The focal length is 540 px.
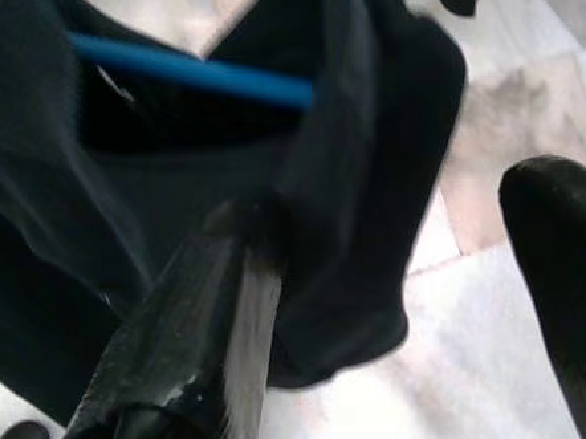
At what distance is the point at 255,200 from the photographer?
0.278 feet

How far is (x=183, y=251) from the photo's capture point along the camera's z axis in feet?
0.234

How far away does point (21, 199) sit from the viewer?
0.141m

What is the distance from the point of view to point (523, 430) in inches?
29.05

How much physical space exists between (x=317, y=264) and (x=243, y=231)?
0.032m

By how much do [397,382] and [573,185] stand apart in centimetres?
72.6

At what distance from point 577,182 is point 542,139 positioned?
0.961 metres

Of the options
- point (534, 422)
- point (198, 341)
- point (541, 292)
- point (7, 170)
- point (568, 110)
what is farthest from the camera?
point (568, 110)

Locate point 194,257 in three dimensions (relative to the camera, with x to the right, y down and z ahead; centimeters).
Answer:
(-1.3, 0.5, 6.9)

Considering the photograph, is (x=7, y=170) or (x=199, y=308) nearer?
(x=199, y=308)

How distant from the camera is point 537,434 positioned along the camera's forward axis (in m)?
0.736

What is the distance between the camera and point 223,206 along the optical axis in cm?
8.2

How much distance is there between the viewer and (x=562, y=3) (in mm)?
1079

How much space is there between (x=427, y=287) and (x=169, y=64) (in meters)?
0.720

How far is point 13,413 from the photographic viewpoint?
74.3 cm

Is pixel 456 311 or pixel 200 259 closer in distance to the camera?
pixel 200 259

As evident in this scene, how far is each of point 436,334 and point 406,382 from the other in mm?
86

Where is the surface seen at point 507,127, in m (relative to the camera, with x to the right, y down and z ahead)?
(0.387, -0.166, 0.946)

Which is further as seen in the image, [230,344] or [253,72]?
[253,72]

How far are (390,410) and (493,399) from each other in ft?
0.495

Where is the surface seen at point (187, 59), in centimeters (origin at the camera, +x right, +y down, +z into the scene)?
(-3.2, -4.8, 16.0)

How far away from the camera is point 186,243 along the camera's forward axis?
0.240 feet

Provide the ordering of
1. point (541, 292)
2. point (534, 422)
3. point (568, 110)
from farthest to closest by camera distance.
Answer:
point (568, 110), point (534, 422), point (541, 292)
